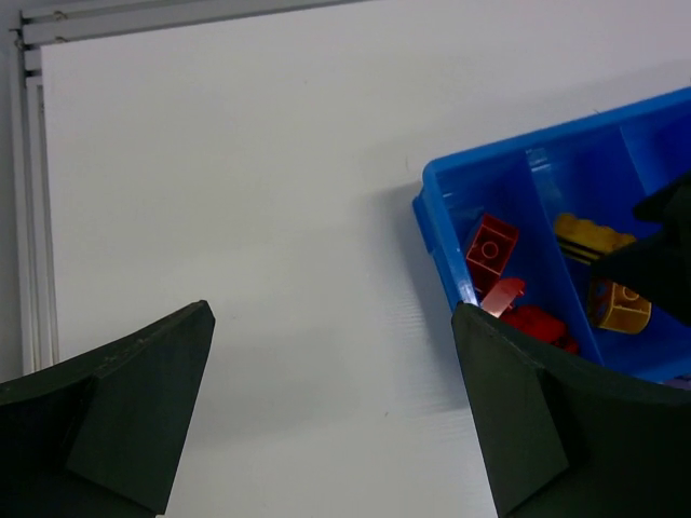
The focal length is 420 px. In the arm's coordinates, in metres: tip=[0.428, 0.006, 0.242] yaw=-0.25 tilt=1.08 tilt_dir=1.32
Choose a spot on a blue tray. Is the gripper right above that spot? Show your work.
Blue tray: at (588, 167)
Going straight down, the gripper lands at: (343, 333)
Error right in the picture ≈ 0.222 m
Error up in the picture ≈ 0.143 m
Picture right, in the arm's axes = (cos(yaw), sin(yaw)) = (cos(-0.25), sin(-0.25)) = (0.969, -0.247)
Picture up, in the arm's axes = (-sin(yaw), cos(yaw)) = (0.247, 0.969)
Move = error right × picture right + error up × picture up = 0.222 × (0.969, -0.247) + 0.143 × (0.247, 0.969) = (0.250, 0.084) m
Goal = tip + move = (0.428, 0.006) + (0.250, 0.084) = (0.678, 0.090) m
Distance to move = √(0.250² + 0.084²) = 0.264 m
Lined up (within 0.02 m)? 0.264 ≥ 0.02, so no
